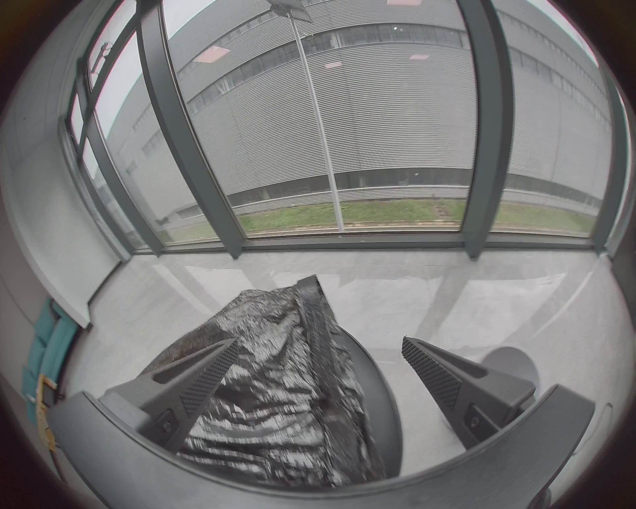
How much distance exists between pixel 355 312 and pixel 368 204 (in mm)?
542

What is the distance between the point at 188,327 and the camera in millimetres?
797

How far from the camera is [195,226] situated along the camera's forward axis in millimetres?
1301

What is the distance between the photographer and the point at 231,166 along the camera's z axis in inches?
34.05

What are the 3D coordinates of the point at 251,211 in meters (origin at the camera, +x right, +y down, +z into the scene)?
(-0.433, -0.289, 1.064)

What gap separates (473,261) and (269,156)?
1.18 m

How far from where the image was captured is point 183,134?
26.55 inches

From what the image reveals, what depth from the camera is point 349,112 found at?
1.900ft

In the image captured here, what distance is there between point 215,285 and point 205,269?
0.878 feet

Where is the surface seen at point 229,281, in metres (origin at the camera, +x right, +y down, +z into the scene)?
(-0.561, 0.163, 1.012)

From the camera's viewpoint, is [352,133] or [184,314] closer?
[352,133]

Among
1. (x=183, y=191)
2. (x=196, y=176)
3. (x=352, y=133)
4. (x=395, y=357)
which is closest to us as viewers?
(x=395, y=357)

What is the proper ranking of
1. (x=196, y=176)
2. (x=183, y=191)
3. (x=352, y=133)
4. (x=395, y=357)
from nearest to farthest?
1. (x=395, y=357)
2. (x=352, y=133)
3. (x=196, y=176)
4. (x=183, y=191)

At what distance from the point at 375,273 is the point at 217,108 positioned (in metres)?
1.17

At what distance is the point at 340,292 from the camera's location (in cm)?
77.6

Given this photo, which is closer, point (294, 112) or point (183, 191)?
point (294, 112)

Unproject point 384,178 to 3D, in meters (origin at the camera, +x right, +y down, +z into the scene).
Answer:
(0.315, -0.365, 0.746)

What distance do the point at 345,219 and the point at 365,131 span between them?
46.7cm

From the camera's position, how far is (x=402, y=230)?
0.90m

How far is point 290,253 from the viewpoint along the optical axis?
1076 millimetres

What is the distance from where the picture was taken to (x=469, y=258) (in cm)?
71.1

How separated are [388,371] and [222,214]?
1.21 m

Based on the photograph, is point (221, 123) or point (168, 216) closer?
point (221, 123)
